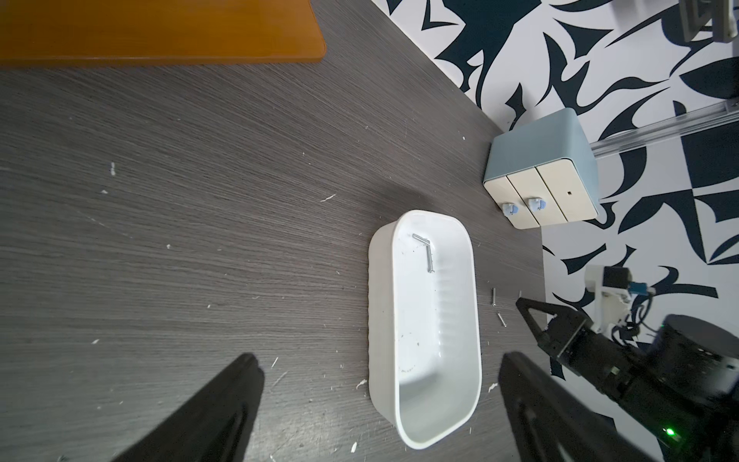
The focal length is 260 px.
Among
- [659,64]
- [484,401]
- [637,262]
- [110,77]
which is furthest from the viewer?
[637,262]

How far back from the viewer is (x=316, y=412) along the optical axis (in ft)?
0.89

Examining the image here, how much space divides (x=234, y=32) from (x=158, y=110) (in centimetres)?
11.1

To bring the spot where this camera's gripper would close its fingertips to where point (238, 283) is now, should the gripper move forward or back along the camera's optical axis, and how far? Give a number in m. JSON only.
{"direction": "forward", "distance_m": 0.148}

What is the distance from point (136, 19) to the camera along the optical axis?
0.713 ft

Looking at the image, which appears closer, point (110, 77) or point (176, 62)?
point (110, 77)

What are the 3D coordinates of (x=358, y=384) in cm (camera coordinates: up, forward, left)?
(-17.8, 30.7, 1.7)

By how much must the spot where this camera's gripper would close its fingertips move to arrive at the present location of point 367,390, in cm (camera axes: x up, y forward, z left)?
(-13.8, 21.8, 0.6)

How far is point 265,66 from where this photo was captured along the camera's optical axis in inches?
11.40

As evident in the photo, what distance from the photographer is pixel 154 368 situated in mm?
199

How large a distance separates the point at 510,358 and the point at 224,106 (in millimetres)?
300

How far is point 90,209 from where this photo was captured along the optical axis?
189mm

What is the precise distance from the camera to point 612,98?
24.14 inches

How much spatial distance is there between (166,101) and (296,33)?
0.553 ft

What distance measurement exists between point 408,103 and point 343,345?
1.216 feet

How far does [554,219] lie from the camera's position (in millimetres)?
562

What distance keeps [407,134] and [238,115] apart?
0.26 metres

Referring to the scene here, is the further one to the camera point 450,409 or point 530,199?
point 530,199

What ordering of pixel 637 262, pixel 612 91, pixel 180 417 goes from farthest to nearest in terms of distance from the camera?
pixel 637 262, pixel 612 91, pixel 180 417

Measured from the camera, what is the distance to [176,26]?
9.23 inches

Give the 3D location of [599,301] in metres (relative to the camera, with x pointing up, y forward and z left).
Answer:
(-0.094, 0.334, -0.294)

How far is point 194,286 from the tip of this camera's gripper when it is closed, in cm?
19.8

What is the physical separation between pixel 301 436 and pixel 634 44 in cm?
80.8

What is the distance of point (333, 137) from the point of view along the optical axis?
1.099ft

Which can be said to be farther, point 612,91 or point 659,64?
point 612,91

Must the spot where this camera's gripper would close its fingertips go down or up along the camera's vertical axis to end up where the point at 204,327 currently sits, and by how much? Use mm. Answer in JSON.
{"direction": "down", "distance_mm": 32}

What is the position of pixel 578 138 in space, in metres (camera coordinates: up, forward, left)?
(0.152, 0.488, -0.389)
